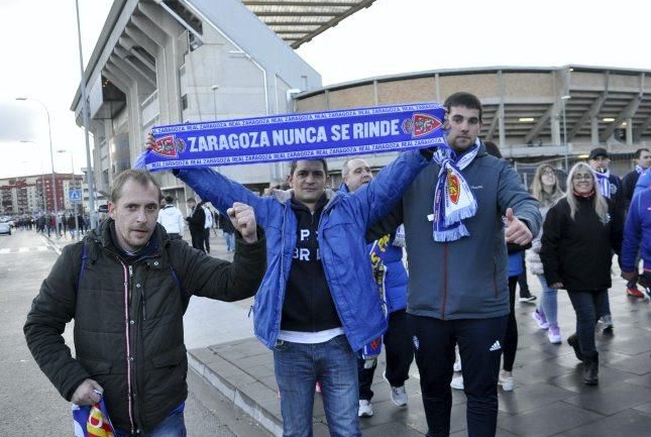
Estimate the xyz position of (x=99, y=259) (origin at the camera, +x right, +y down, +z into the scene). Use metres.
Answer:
(-0.97, 0.18, 2.55)

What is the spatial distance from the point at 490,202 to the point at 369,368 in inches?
76.3

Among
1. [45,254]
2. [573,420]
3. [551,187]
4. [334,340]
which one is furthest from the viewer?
[45,254]

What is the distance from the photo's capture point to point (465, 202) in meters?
3.06

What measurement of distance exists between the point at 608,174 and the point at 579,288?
10.6 feet

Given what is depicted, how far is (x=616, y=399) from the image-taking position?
4502mm

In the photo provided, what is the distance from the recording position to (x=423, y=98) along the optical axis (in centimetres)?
5005

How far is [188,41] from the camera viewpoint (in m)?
48.3

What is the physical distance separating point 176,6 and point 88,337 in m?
50.3

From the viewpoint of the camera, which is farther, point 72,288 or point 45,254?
point 45,254

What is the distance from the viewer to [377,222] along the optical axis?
3437 millimetres

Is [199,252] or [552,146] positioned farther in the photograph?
[552,146]

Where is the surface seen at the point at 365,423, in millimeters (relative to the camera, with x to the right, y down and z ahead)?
(310, 1571, 4435)

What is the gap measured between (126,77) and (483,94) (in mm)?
40569

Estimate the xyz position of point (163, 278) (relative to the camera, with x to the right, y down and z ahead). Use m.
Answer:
(-0.71, 0.26, 2.60)

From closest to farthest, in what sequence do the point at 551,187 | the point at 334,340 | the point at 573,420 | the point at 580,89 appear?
the point at 334,340, the point at 573,420, the point at 551,187, the point at 580,89

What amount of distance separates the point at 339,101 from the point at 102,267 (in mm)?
52267

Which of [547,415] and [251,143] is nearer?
[251,143]

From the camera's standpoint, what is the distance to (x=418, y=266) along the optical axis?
3.36 meters

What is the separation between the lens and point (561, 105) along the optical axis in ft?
175

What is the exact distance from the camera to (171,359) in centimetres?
257

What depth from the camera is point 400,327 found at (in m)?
4.53

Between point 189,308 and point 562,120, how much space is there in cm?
5297
